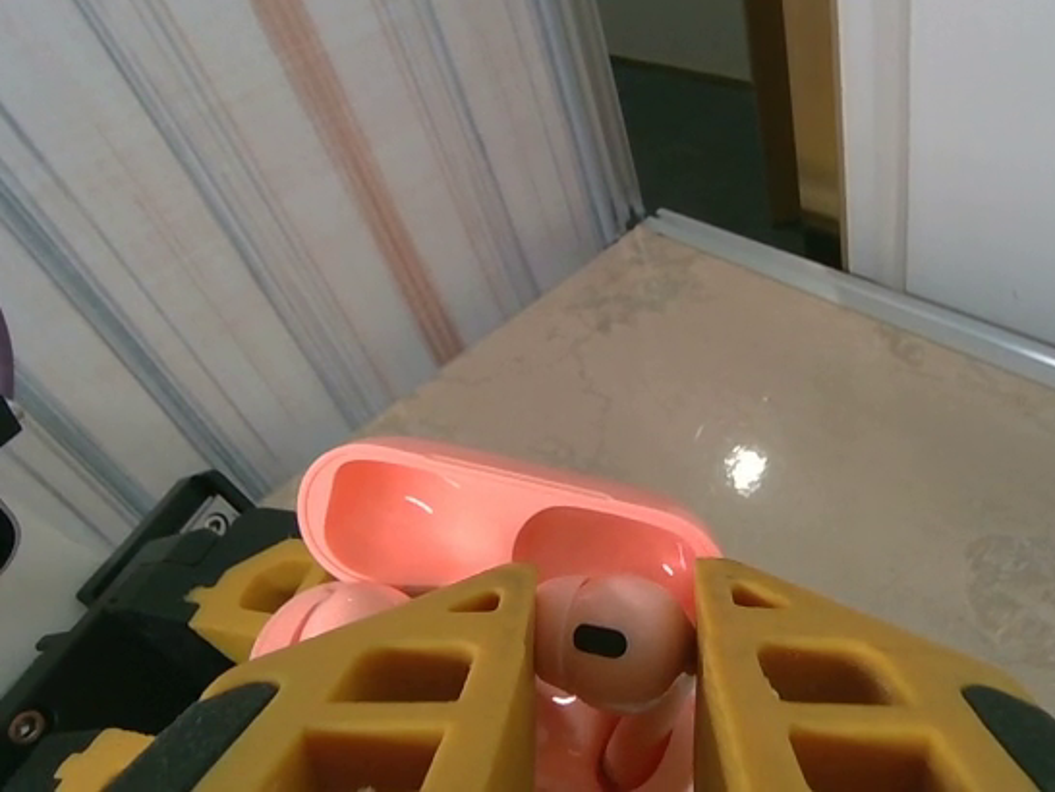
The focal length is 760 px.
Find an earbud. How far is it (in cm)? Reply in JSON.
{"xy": [615, 638], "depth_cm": 8.2}
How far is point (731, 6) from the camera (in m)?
2.61
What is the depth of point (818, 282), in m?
0.68
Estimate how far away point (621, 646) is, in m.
0.08
